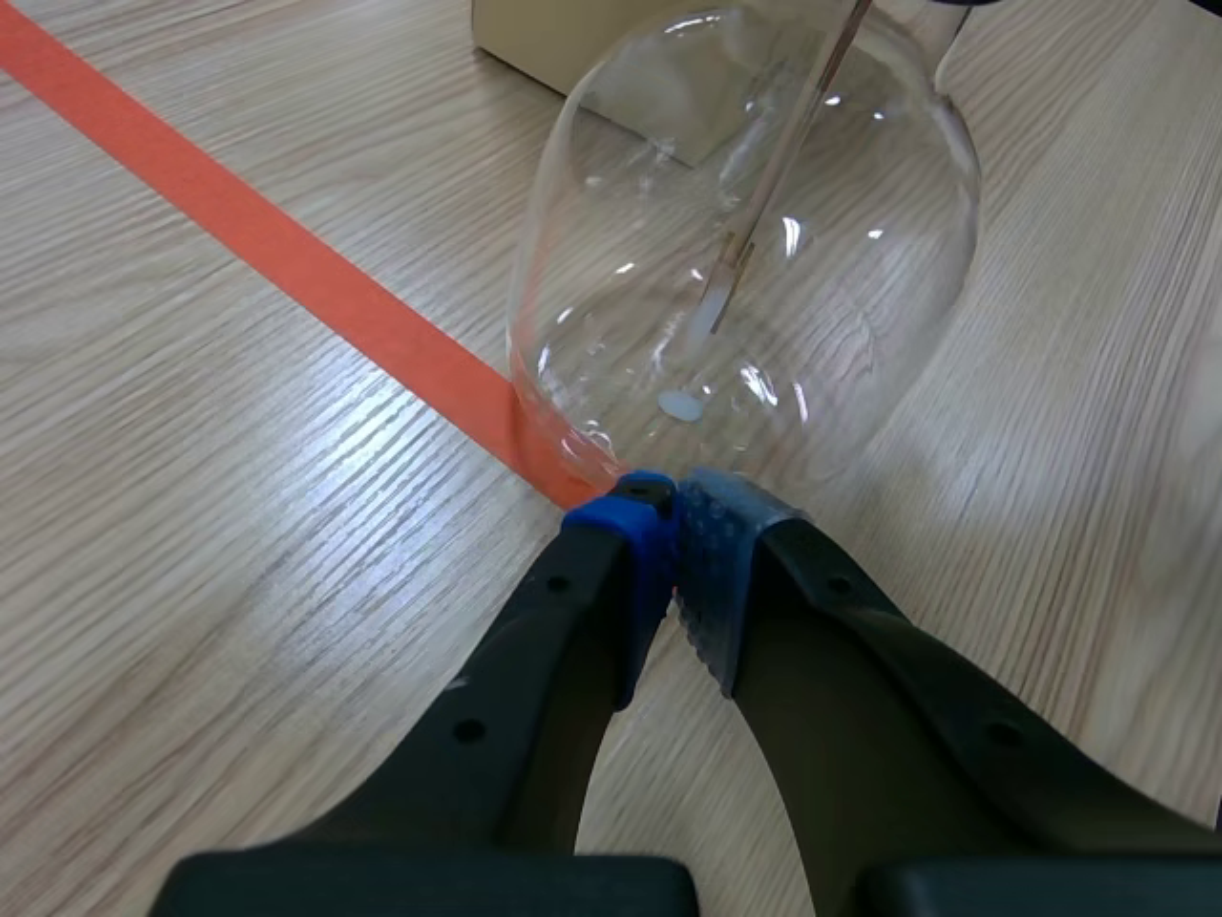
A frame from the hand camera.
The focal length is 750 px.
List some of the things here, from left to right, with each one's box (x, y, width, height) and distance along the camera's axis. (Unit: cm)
- orange tape strip: [0, 2, 592, 504]; 18.9 cm
- cardboard box: [472, 0, 492, 166]; 13.0 cm

